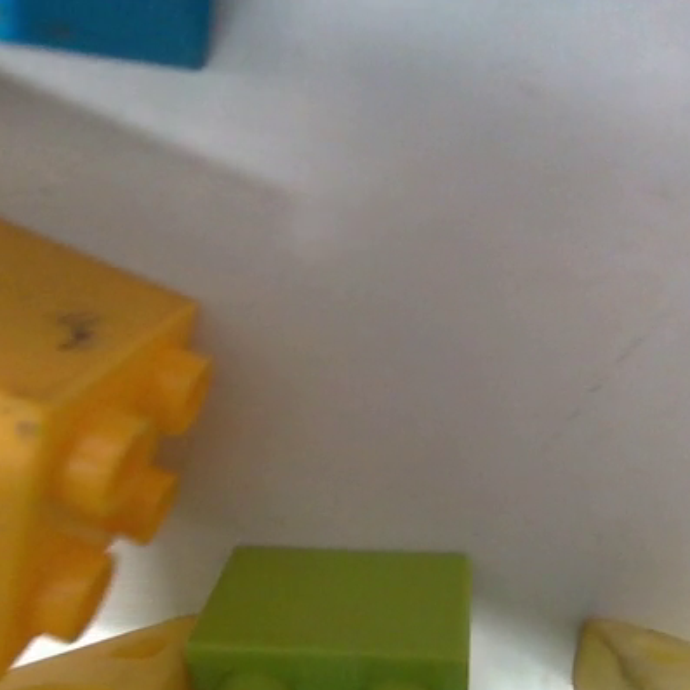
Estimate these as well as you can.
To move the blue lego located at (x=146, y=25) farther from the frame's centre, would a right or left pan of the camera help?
right
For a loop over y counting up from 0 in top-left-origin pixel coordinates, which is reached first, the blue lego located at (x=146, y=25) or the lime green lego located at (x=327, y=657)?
the blue lego
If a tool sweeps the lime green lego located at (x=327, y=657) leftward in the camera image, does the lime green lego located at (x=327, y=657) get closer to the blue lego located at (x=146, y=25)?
yes
